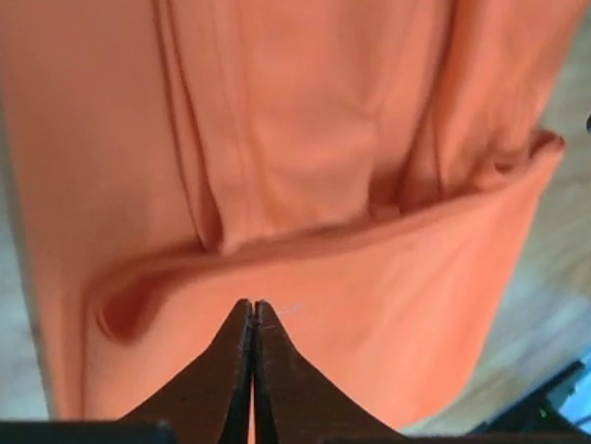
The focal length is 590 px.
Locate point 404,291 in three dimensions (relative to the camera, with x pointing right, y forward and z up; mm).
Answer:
(44, 242, -28)

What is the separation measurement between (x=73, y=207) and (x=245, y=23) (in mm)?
62

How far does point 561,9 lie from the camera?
0.226 m

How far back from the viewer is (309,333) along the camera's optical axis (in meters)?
0.213

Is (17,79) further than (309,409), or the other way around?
(17,79)

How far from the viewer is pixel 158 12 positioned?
13.2 centimetres

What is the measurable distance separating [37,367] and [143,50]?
0.313 feet

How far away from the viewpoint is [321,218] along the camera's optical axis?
0.195 metres

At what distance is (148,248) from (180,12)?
64 millimetres

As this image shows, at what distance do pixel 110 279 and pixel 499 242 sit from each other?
18.6 centimetres

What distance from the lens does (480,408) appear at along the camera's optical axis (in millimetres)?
496

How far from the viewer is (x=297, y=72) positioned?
6.50 inches

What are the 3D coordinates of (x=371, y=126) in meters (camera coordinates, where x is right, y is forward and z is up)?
(0.024, 0.192, 0.030)

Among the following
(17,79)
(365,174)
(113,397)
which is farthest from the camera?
(365,174)

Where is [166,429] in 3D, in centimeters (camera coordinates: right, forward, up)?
(-0.8, 3.4, -1.2)

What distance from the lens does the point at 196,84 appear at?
0.143 metres

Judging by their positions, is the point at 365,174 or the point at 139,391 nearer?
the point at 139,391

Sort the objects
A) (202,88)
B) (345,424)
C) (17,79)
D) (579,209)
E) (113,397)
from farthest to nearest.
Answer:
(579,209) → (113,397) → (202,88) → (17,79) → (345,424)

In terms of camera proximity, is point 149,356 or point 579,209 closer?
point 149,356

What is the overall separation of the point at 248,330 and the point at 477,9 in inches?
5.23

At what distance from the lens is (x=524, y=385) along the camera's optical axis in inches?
21.69

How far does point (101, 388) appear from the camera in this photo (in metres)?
0.167

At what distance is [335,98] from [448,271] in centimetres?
11.4
